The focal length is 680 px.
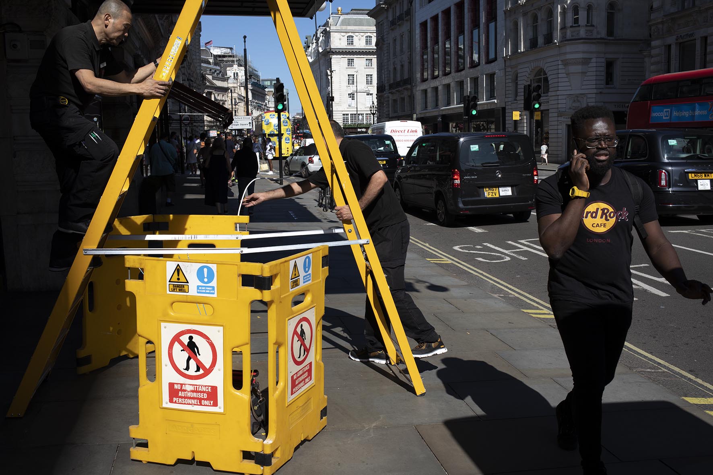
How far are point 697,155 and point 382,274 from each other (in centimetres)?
1076

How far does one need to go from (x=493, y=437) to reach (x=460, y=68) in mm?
60552

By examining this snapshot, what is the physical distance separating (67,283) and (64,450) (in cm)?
90

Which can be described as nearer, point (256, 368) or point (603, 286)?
point (603, 286)

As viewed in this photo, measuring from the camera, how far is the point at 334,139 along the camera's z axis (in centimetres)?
416

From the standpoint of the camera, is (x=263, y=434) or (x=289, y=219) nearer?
(x=263, y=434)

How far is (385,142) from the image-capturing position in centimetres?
2181

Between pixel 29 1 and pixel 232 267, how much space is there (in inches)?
206

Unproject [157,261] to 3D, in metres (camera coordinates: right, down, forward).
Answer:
(-0.97, 0.12, 3.31)

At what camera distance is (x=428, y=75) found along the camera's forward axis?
230 feet

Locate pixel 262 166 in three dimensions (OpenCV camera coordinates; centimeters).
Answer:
(-658, -498, 4788)

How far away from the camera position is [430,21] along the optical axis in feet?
225

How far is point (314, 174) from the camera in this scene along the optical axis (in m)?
5.30

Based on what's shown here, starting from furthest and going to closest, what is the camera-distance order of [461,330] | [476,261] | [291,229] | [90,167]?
[291,229]
[476,261]
[461,330]
[90,167]

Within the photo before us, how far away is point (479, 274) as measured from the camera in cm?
932

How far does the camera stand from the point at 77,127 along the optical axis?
12.7 ft

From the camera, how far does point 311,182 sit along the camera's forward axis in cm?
523

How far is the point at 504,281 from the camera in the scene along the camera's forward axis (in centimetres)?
876

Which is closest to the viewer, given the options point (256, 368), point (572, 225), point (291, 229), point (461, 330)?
point (572, 225)

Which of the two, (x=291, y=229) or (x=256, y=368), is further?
(x=291, y=229)

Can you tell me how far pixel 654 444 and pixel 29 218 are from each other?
6253 millimetres

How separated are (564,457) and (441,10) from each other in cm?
6625

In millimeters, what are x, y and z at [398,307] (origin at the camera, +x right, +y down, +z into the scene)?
(314, 520, 5090)
